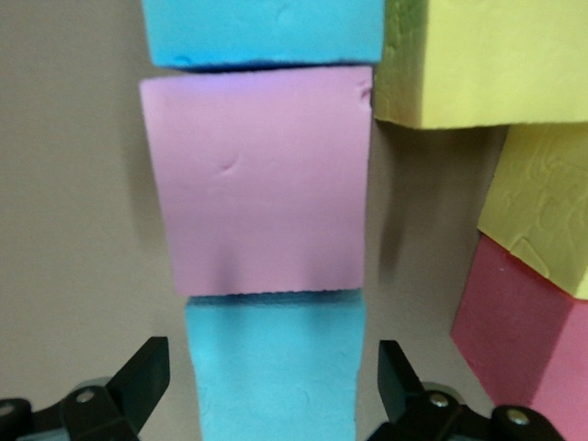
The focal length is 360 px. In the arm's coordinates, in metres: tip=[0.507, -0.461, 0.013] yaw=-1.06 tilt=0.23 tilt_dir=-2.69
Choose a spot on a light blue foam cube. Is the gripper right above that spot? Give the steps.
Light blue foam cube: pixel (272, 404)
Spot straight below the gripper: (274, 359)
Error right in the picture ~ 0.003 m
Error up in the picture ~ 0.011 m (measured in the arm's xy plane; from this camera angle, the point appears below the landing spot)
Picture right, in the arm's axes = (cos(yaw), sin(yaw)) = (cos(-1.06), sin(-1.06)) = (0.489, -0.872)
Picture up, in the arm's axes = (-sin(yaw), cos(yaw)) = (0.872, 0.489)
Move = error right * picture right + error up * picture up = 0.003 * (0.489, -0.872) + 0.011 * (0.872, 0.489) = (0.011, 0.003) m
Goal = tip + move = (0.507, -0.461) + (0.011, 0.003) = (0.518, -0.458) m
Length of the move = sqrt(0.011**2 + 0.003**2) = 0.011 m
Lined up (within 0.02 m)? 0.011 < 0.02, so yes
